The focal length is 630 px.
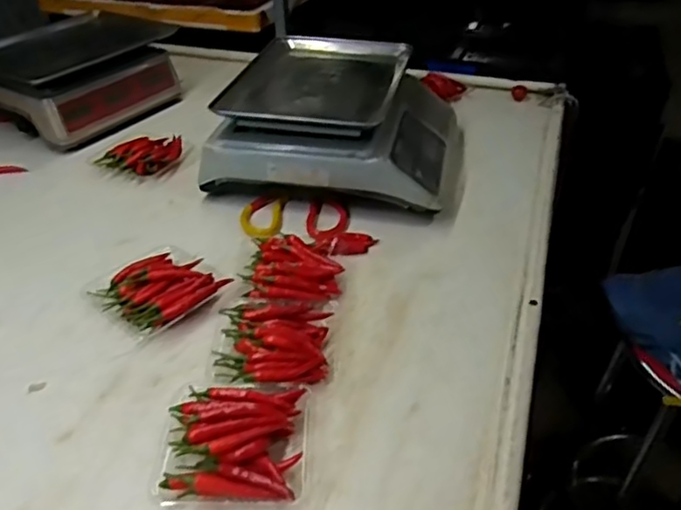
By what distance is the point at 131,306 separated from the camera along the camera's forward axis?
68.3 centimetres

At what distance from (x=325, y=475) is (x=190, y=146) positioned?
2.133ft

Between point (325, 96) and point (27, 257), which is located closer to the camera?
point (27, 257)

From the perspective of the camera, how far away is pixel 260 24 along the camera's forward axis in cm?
147.5

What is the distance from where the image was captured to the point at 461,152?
1.036 metres

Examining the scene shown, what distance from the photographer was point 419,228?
0.855 metres

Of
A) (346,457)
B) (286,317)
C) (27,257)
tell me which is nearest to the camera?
(346,457)

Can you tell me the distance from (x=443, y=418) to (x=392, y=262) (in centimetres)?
24.4

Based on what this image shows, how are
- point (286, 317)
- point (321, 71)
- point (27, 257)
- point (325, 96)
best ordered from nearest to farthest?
point (286, 317) < point (27, 257) < point (325, 96) < point (321, 71)

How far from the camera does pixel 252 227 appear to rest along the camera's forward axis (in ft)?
2.776

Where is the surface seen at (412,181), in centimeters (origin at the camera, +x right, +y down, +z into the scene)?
(9.3, -9.7, 83.3)

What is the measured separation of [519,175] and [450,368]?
1.384 ft

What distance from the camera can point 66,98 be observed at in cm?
103.9

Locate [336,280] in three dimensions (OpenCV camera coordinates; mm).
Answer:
(-5, 30, 733)

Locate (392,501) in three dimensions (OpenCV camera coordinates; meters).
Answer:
(0.042, 0.203, 0.523)

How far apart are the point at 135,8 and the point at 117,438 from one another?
3.949ft

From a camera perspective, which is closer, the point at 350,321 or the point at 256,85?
the point at 350,321

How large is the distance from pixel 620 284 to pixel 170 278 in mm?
695

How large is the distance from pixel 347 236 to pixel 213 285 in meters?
0.196

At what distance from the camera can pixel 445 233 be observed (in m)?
0.841

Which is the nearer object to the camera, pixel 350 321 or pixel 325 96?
pixel 350 321

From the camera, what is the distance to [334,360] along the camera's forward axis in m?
0.644

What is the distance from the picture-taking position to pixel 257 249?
2.575ft
